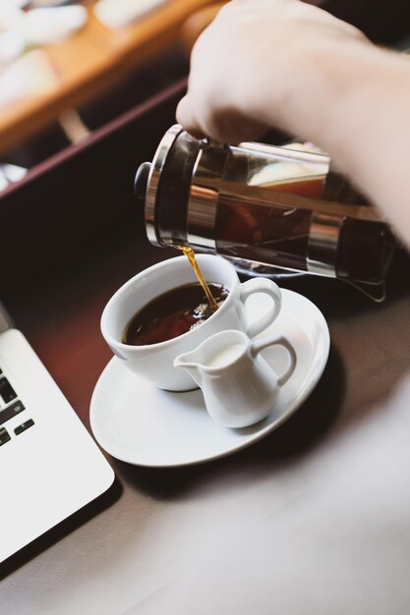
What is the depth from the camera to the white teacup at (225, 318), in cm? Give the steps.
Edges: (147, 380), (268, 279)
True span across the view ~ 15.3 cm
Span in the image = sqrt((268 - 147)**2 + (380 - 279)**2) = 158 px
Focal length ~ 720 px
Distance = focal length * true span / span in the image = 720 * 15.3 / 158 = 69.7 cm
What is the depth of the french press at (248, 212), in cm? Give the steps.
Edges: (134, 180), (393, 237)
True span across the view ~ 20.6 cm
Span in the image = sqrt((393 - 134)**2 + (237 - 180)**2) = 265 px
Distance = focal length * true span / span in the image = 720 * 20.6 / 265 = 56.0 cm
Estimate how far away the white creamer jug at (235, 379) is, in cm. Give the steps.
Edges: (205, 405), (292, 345)
True span across the view ~ 9.2 cm
Span in the image = sqrt((292 - 205)**2 + (405 - 345)**2) = 106 px
Distance = focal length * true span / span in the image = 720 * 9.2 / 106 = 62.5 cm
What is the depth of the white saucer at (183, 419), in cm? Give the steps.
Edges: (93, 435), (330, 339)
True span across the view ~ 24.7 cm
Span in the image = sqrt((330 - 93)**2 + (435 - 339)**2) = 256 px
Distance = focal length * true span / span in the image = 720 * 24.7 / 256 = 69.5 cm
